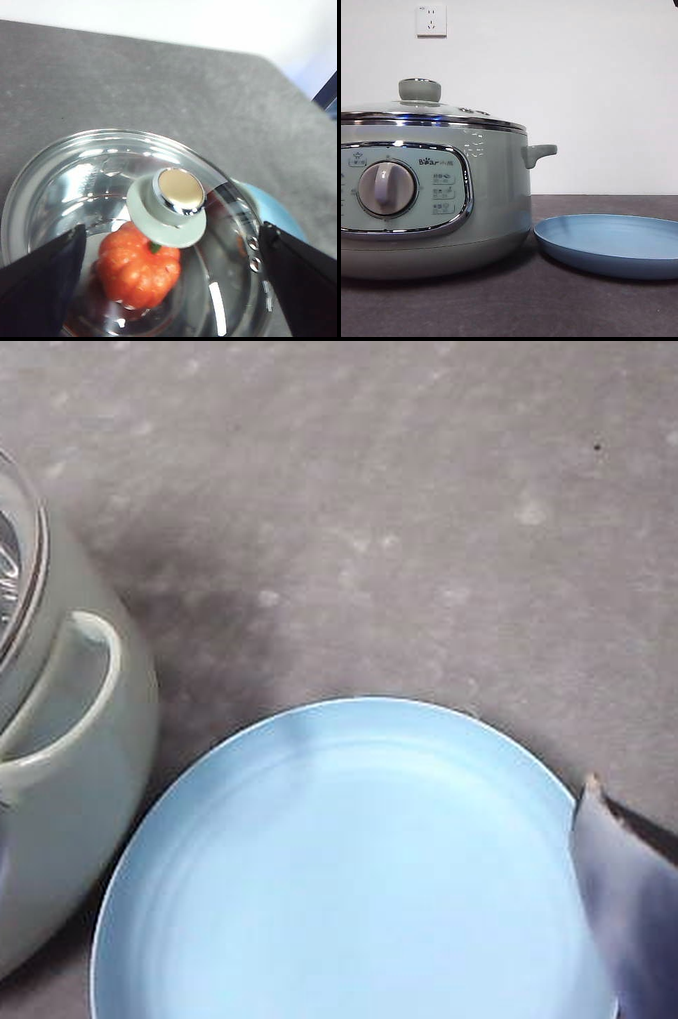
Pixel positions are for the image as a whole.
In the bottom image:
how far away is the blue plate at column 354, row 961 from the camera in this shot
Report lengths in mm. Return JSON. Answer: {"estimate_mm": 348}
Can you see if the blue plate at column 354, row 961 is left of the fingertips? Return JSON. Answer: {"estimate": false}
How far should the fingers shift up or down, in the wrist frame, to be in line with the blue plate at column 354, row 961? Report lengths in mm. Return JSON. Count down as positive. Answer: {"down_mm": 170}
